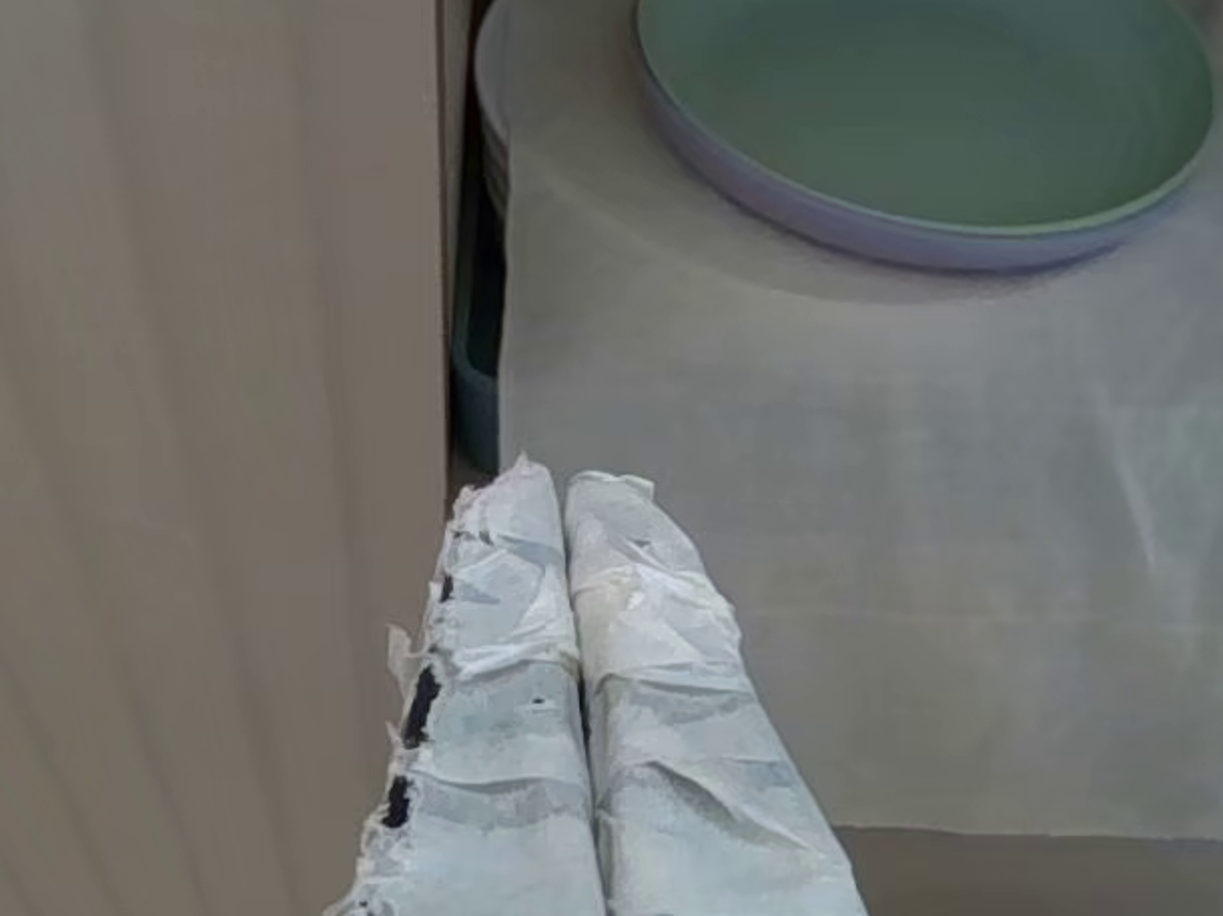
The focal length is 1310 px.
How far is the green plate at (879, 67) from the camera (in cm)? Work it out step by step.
Real size ≈ 18.8 cm
Endpoints: (635, 6), (1199, 147)
Size in the image = √((1199 − 635)² + (147 − 6)²) = 581 px
Depth = focal length × real size ÷ size in the image = 1310 × 18.8 ÷ 581 = 42.4 cm
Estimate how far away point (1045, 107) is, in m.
0.448
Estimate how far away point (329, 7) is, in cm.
27.1
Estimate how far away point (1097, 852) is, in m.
0.535
